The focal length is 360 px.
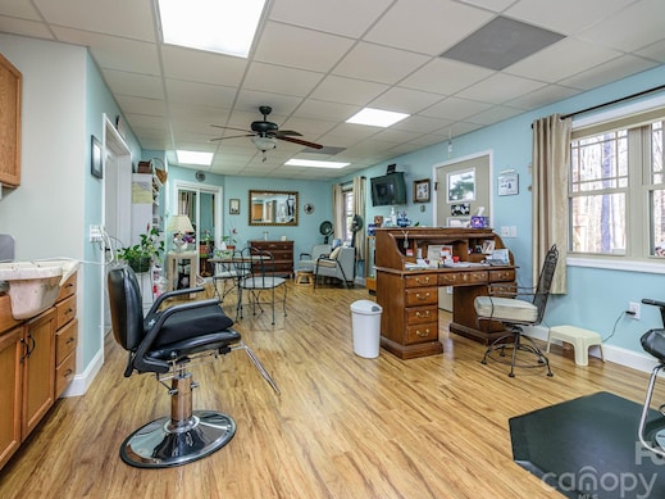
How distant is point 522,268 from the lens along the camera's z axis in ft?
13.2

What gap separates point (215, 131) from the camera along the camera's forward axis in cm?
497

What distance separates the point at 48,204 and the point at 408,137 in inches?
164

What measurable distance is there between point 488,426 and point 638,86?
3.06 metres

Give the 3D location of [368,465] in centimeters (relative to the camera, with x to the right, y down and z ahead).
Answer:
(19, 108, 181)

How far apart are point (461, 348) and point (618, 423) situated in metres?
1.56

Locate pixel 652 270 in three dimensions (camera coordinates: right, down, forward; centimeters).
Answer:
(265, 17, 277)

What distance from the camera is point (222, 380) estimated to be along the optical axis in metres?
2.91

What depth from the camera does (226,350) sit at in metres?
2.05

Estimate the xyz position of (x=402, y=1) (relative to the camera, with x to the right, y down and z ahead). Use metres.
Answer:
(0.42, -1.47, 2.07)

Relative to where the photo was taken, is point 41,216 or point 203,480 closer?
point 203,480

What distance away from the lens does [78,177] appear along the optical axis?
2631 mm

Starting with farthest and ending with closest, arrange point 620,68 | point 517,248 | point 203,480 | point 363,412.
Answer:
point 517,248
point 620,68
point 363,412
point 203,480

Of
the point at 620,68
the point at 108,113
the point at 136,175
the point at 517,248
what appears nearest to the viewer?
the point at 620,68

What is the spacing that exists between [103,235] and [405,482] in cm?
286

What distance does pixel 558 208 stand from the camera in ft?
11.2

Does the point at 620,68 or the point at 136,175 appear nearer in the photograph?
the point at 620,68

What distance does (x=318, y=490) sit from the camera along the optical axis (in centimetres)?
164

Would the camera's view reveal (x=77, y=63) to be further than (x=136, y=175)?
No

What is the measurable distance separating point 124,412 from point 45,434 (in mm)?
386

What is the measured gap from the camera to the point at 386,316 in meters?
3.62

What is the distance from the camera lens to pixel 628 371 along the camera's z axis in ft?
9.33

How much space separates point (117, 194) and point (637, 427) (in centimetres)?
537
